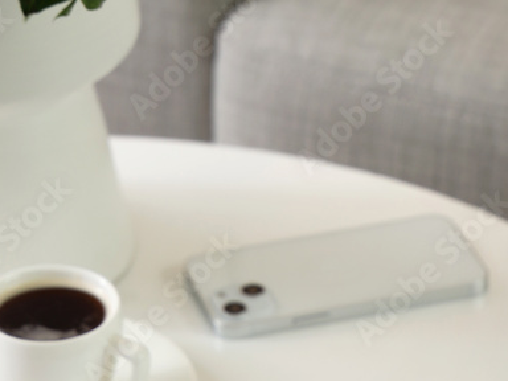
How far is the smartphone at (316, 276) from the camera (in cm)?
167.8
